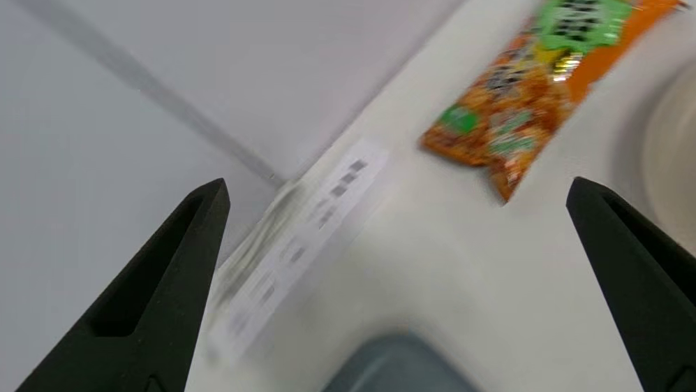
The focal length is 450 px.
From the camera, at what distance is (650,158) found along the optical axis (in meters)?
0.29

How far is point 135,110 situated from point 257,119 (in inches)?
4.01

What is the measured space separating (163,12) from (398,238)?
10.02 inches

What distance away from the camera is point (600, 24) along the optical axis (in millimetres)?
334

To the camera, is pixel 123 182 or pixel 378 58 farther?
pixel 378 58

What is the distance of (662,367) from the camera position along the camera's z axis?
0.08m

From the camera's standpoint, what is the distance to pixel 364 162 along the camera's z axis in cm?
40.6

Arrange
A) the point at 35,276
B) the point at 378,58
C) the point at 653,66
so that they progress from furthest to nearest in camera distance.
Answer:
1. the point at 378,58
2. the point at 35,276
3. the point at 653,66

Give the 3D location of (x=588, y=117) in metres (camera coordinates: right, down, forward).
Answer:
(0.191, -0.063, 0.349)

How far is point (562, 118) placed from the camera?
1.100ft

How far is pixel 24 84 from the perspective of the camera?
32.8 centimetres

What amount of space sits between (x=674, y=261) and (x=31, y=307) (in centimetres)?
46.2

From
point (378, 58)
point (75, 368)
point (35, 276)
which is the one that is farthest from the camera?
point (378, 58)

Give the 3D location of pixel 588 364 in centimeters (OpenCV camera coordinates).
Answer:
(15.5, 10.8, 27.7)

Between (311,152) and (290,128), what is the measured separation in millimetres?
37

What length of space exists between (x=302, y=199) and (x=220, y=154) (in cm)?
8.5

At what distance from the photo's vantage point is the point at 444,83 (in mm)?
438

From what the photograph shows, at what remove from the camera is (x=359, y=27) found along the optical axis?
0.44m

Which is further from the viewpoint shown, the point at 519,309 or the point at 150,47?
the point at 150,47

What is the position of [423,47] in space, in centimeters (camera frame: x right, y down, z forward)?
(7.9, -15.4, 47.2)

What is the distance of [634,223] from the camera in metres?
0.10

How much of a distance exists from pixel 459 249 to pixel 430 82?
0.590ft

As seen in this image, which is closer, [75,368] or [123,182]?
[75,368]
